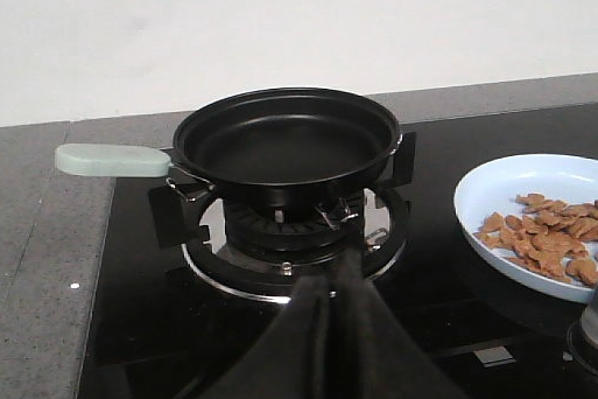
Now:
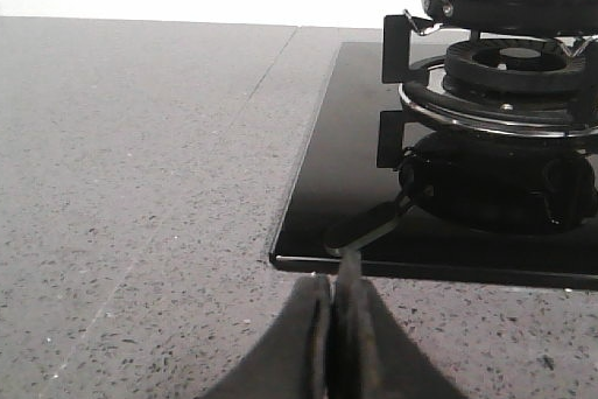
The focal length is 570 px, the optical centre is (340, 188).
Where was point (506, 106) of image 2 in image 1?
[286, 266]
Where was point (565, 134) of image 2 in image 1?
hidden
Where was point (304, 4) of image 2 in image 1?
[73, 98]
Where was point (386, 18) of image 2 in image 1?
[151, 191]
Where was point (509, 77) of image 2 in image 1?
[285, 238]
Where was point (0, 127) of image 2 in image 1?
out of view
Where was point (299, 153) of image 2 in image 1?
[72, 382]
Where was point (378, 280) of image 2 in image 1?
out of view
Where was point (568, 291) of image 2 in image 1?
out of view
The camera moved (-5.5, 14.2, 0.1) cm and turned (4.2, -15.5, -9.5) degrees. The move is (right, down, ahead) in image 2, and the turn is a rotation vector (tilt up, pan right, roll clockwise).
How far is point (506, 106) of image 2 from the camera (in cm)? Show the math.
Same point in image 1: (286, 266)
Lens distortion: small
Corrected for the turn = (286, 266) rotated by (-4.2, 15.5, 9.5) degrees = (425, 313)
Disparity in y = 313 − 106 = 207 px
Pixels from centre = 313 − 188 = 125 px
Depth = (focal length × move down − pixels from centre × move ahead) ÷ disparity = (570 × 14.2 − 125 × 0.1) ÷ 207 = (8094 − 12.5) ÷ 207 = 8081.5 ÷ 207 = 39.0 cm
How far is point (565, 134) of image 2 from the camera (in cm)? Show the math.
Same point in image 1: hidden, so can't triangulate
Estimated depth ≈ 36.9 cm
